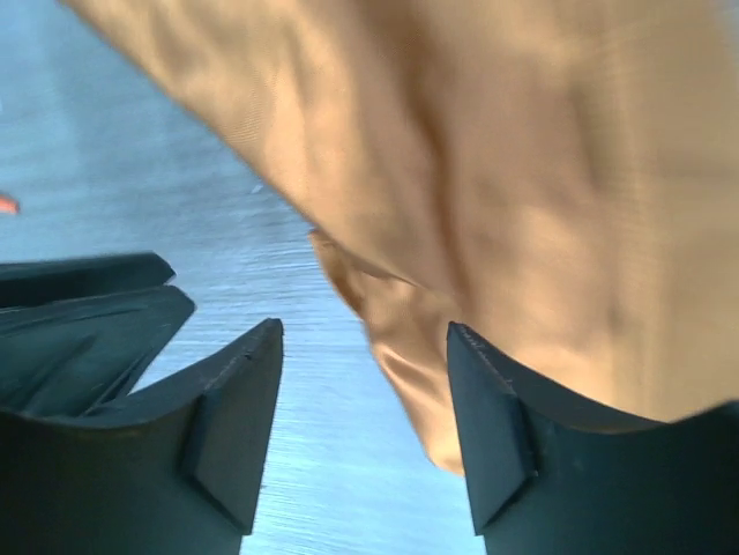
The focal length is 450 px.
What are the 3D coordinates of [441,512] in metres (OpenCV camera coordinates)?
(0.043, 0.143, 0.273)

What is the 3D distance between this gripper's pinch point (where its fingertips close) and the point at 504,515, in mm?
74

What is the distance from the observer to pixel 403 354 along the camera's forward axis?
239 millimetres

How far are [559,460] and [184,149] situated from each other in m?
0.241

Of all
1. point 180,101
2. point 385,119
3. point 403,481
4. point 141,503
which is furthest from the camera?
point 403,481

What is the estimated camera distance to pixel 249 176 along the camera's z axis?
23.7cm

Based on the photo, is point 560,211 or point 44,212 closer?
point 560,211

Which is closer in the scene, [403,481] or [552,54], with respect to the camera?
[552,54]

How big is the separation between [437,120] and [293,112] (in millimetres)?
70

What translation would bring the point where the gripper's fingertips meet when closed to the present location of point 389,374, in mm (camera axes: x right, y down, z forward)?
(13, 35, 96)

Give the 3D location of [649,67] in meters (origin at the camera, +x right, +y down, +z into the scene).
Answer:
(0.107, -0.080, 0.172)

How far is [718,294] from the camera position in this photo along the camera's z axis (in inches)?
7.46

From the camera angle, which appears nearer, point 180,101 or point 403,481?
point 180,101

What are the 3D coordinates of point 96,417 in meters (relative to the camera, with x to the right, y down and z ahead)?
(-0.041, 0.021, 0.066)

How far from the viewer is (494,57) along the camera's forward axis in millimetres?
186

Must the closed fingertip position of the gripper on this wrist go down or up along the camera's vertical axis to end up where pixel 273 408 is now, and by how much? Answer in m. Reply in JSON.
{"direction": "down", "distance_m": 0.022}

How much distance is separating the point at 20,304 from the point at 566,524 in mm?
205

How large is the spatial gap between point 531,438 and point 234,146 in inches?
8.29

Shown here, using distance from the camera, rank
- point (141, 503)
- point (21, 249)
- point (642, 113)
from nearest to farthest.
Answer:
point (141, 503) → point (642, 113) → point (21, 249)

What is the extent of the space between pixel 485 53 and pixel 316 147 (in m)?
0.087

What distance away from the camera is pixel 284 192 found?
23.4 centimetres

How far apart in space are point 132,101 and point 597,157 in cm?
23.6

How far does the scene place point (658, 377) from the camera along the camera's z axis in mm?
208

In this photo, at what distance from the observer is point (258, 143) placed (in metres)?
0.230

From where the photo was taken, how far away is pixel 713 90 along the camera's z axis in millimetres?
168

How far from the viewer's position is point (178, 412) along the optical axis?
7.2cm

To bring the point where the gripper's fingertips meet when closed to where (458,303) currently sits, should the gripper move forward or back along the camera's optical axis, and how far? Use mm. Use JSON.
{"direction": "forward", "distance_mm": 76}
